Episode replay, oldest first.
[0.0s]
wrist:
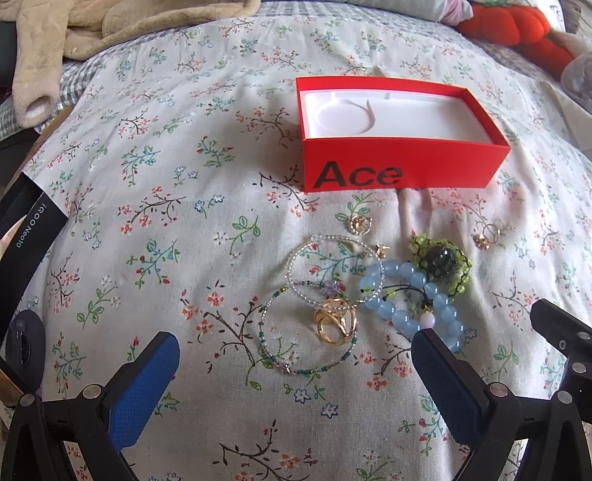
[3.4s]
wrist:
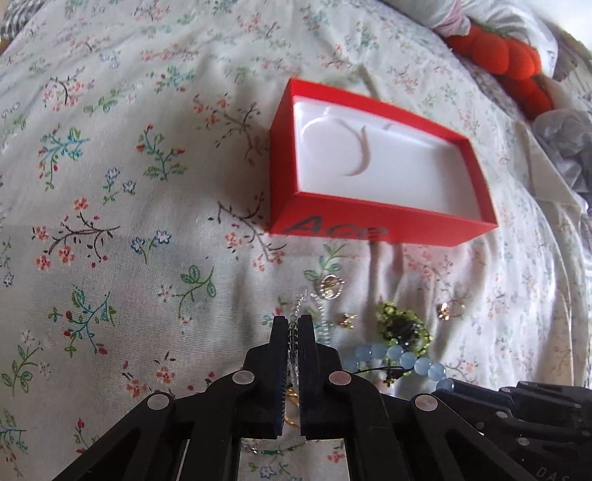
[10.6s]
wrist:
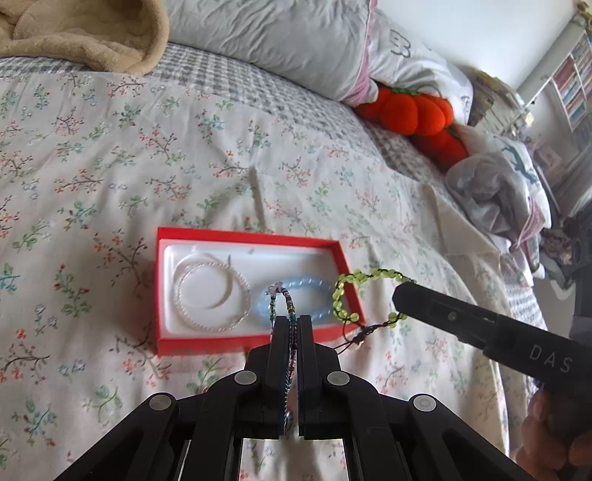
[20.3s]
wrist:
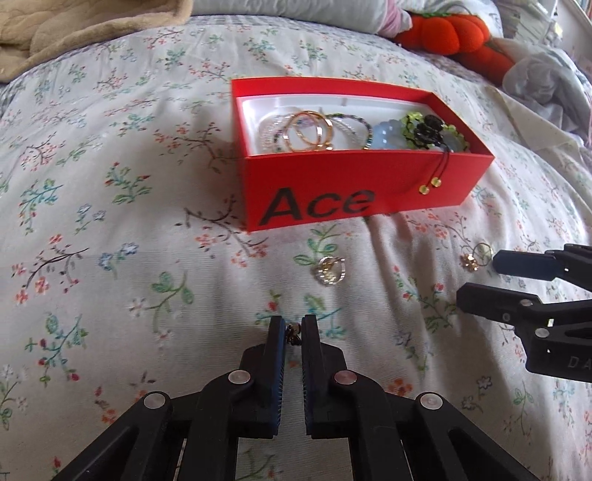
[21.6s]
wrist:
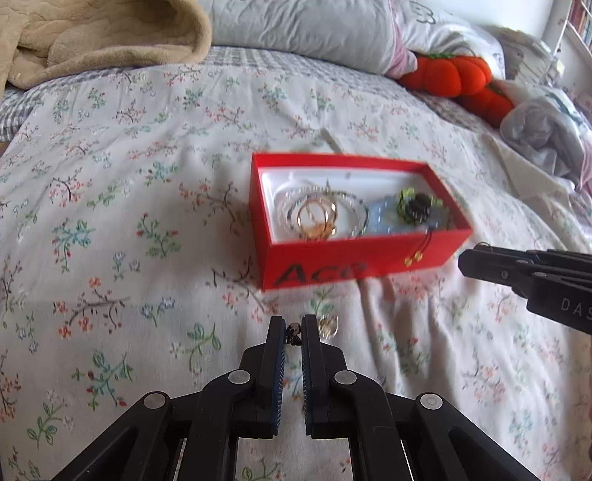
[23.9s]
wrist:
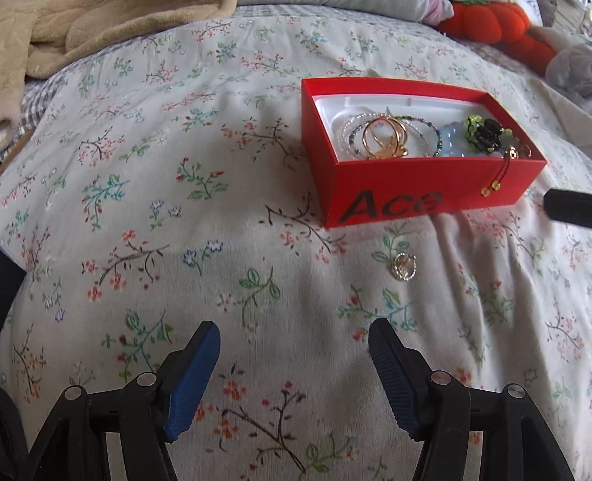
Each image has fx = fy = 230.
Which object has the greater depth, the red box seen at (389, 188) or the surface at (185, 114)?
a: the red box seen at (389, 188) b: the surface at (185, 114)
b
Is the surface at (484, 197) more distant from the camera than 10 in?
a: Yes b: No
b
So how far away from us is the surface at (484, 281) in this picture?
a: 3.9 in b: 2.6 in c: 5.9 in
c
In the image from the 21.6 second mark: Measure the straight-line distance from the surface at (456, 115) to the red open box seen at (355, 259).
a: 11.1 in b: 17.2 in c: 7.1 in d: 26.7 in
d
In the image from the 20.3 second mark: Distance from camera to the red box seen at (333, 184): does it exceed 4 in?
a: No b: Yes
b
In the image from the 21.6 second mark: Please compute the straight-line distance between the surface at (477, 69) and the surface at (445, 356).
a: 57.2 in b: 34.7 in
b
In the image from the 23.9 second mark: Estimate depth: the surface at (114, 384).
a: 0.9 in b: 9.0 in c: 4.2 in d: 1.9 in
c
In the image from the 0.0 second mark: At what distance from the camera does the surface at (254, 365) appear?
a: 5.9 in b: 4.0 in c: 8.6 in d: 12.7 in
a
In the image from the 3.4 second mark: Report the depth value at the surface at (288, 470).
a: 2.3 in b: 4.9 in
b
